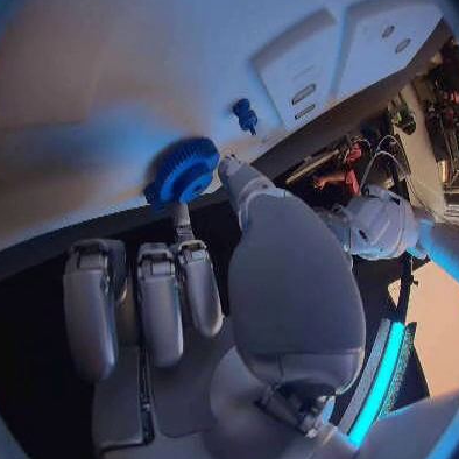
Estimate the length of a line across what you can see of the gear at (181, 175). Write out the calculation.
Real size: about 7.3 cm
Opposite edges: (156, 210), (210, 138)
Apparent size = sqrt((210 - 156)^2 + (210 - 138)^2) = 90 px
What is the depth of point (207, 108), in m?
0.09
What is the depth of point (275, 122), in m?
0.15
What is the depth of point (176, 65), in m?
0.05
